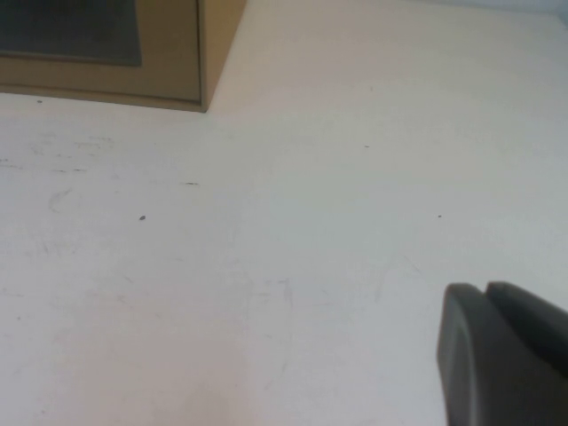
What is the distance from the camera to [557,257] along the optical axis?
32.8 centimetres

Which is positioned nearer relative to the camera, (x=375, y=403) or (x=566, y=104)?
(x=375, y=403)

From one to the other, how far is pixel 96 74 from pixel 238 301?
24.9cm

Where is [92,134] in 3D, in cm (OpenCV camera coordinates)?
(-14.0, -6.5, 41.1)

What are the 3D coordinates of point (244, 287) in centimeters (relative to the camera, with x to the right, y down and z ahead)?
(-1.8, 3.8, 29.7)

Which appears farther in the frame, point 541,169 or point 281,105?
point 281,105

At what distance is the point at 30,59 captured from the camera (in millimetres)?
429

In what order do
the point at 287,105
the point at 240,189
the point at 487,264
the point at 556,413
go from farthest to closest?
the point at 287,105 > the point at 240,189 > the point at 487,264 > the point at 556,413

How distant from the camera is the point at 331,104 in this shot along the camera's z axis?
467 millimetres

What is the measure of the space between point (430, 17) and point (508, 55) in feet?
0.389

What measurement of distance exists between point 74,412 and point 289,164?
22.3 centimetres

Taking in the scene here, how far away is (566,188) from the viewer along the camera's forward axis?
15.16 inches

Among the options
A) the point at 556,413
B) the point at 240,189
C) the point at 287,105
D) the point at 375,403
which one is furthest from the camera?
the point at 287,105

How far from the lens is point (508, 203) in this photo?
368 millimetres

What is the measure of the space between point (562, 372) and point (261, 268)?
0.242 metres

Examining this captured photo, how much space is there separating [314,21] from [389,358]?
0.461 m

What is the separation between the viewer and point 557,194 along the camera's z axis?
14.91 inches

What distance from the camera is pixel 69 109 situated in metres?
0.438

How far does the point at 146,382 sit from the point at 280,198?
15.6cm

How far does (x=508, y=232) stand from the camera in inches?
13.54

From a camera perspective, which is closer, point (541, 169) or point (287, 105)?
point (541, 169)

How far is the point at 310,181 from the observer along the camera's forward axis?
378 millimetres

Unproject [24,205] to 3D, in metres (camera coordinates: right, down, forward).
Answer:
(-0.160, -0.009, 0.343)
